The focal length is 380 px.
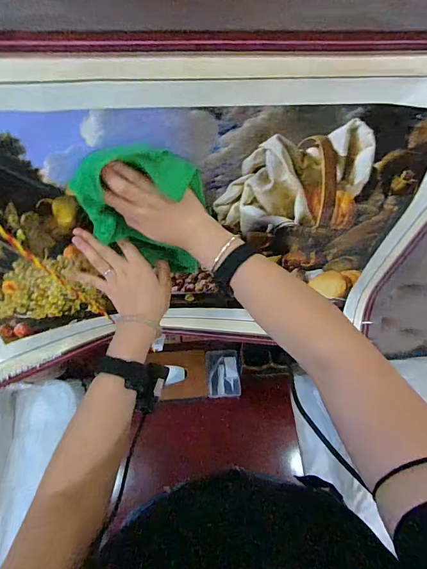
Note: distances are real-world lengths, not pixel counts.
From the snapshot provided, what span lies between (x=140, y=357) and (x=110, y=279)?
0.120 m

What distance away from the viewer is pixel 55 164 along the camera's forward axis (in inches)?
17.89

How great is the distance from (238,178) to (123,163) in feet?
0.493

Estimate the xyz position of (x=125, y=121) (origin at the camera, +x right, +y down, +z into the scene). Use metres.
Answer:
(-0.097, -0.180, 0.416)

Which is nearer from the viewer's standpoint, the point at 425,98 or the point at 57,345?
the point at 425,98

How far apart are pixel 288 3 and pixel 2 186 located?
16.35 inches

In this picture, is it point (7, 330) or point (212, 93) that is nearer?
point (212, 93)

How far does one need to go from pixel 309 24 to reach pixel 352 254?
1.071ft

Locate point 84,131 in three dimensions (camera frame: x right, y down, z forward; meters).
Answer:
(-0.141, -0.168, 0.414)

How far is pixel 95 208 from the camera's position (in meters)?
0.491

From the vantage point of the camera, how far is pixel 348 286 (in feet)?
2.295

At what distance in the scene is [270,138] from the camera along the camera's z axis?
44.9 centimetres

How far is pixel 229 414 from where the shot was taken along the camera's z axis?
103.0 cm

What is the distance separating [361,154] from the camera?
1.519 ft

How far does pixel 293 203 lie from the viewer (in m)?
0.516

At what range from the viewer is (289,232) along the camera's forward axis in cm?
56.1

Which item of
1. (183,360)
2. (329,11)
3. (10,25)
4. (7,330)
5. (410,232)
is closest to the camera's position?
(10,25)

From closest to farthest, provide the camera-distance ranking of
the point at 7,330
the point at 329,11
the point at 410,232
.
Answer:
1. the point at 329,11
2. the point at 410,232
3. the point at 7,330

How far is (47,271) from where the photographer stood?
1.899ft

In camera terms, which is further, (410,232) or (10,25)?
(410,232)

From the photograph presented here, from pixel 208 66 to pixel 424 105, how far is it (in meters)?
0.272

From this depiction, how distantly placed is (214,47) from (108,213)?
0.852 ft

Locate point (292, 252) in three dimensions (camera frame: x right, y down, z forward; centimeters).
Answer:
(12.5, -5.2, 60.2)
